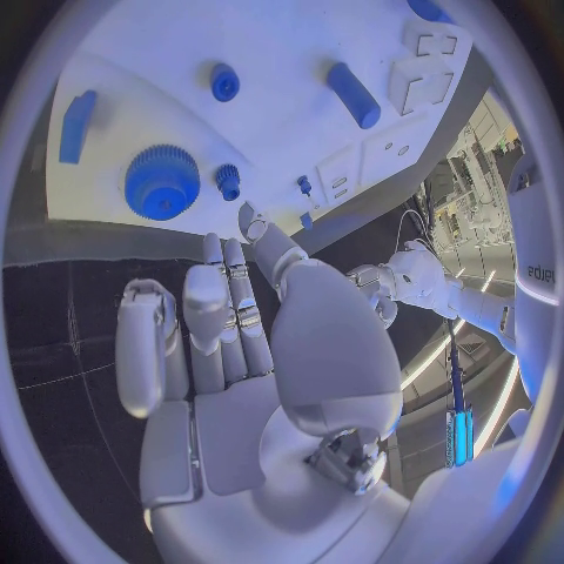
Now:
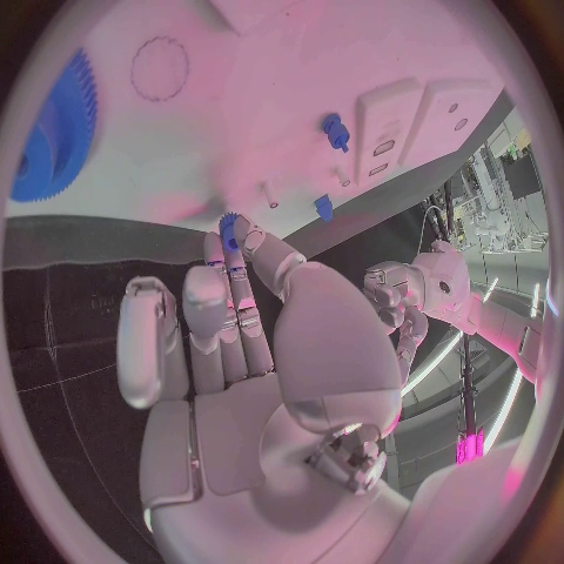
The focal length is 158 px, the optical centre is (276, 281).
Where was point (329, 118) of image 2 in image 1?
[301, 178]
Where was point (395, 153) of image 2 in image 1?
[351, 182]
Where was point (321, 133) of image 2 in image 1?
[296, 185]
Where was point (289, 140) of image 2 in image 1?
[278, 191]
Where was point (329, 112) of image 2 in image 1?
[299, 175]
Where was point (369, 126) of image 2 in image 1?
[324, 176]
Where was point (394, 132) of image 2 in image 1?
[344, 173]
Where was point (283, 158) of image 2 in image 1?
[276, 199]
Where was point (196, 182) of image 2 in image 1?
[229, 215]
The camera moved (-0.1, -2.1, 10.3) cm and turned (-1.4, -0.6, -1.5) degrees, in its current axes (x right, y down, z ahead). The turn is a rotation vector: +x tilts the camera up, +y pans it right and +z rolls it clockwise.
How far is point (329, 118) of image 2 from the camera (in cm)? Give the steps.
In image 1: (301, 178)
Lens distortion: too large to triangulate
Depth by eye ≈ 8.5 cm
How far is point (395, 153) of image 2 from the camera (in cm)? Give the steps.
In image 1: (351, 182)
Lens distortion: too large to triangulate
Depth by eye ≈ 12.8 cm
